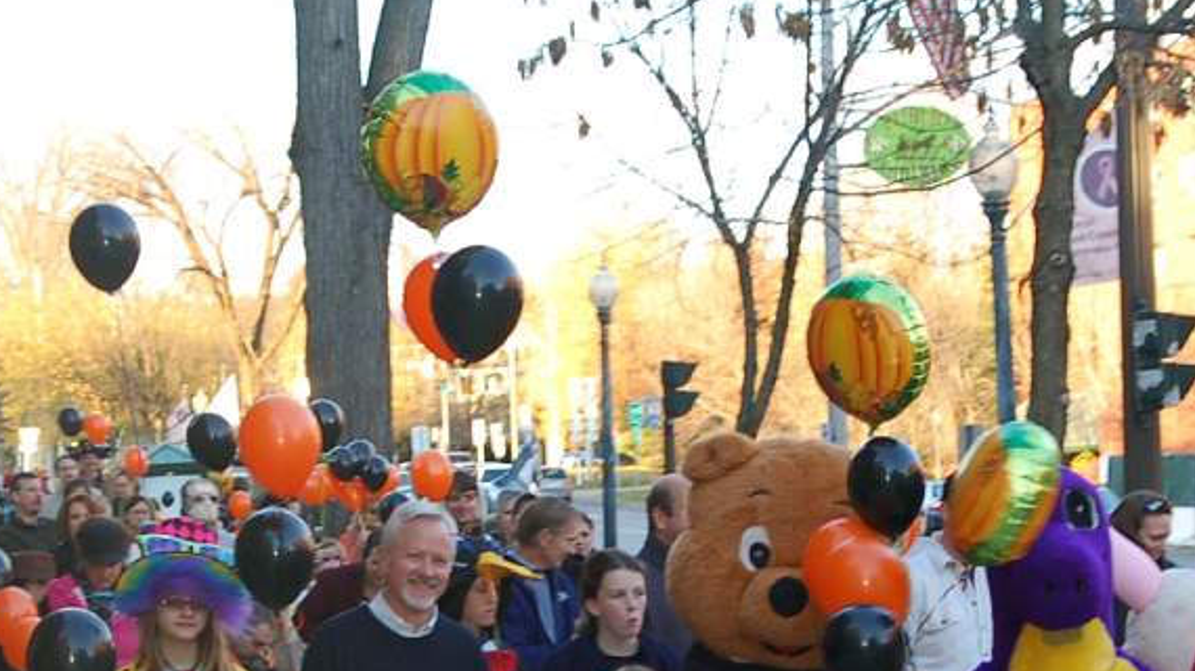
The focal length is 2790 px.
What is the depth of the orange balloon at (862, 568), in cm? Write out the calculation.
Opposite edges: (802, 568), (907, 568)
Physical span ≈ 28.5 cm
Apparent span = 907 - 802 = 105 px
Distance from the camera = focal length · physical span / apparent span = 2790 · 28.5 / 105 = 757.3 cm
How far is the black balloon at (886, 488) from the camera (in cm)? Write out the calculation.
Opposite edges: (890, 436), (891, 540)
Physical span ≈ 28.4 cm
Apparent span = √((891 - 890)² + (540 - 436)²) = 104 px
Distance from the camera = focal length · physical span / apparent span = 2790 · 28.4 / 104 = 761.9 cm
